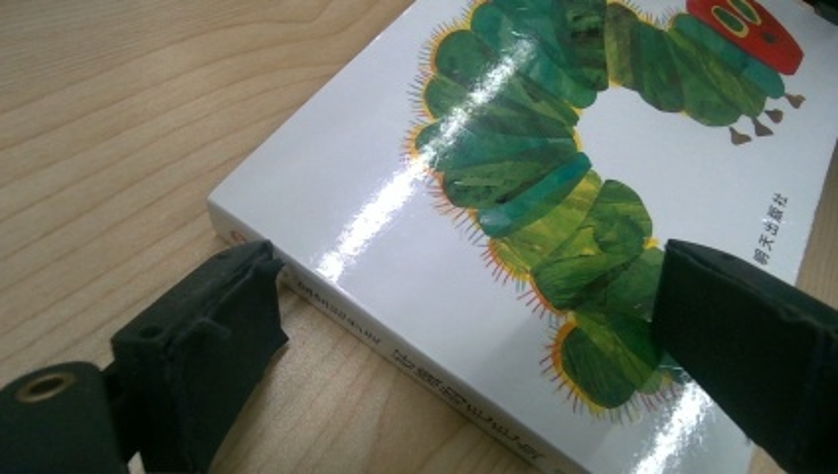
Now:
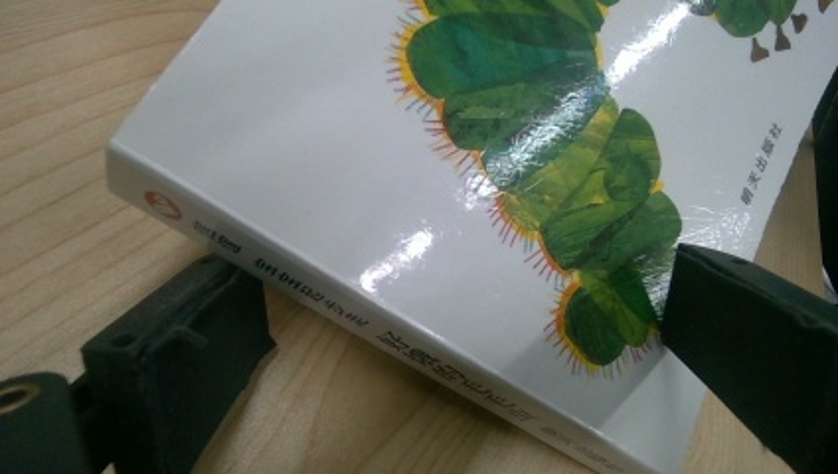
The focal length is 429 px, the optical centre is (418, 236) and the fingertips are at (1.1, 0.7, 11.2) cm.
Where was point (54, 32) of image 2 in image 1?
[148, 49]
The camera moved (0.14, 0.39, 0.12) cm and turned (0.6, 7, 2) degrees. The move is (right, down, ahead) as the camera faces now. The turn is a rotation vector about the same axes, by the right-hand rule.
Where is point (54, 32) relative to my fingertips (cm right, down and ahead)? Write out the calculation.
In image 1: (148, 49)
Lens distortion: small, but the parallax is too slight for a reliable depth
Depth ≈ 12.2 cm
Right of the camera = (x - centre x) * depth / focal length = (54 - 418) * 12.2 / 429 = -10.4 cm
Down from the camera = (y - centre y) * depth / focal length = (32 - 236) * 12.2 / 429 = -5.8 cm
Offset = (right, down, depth) - fingertips = (-10.4, -5.8, 12.2) - (1.1, 0.7, 11.2) = (-11.5, -6.5, 1.0) cm
Between the fingers? no
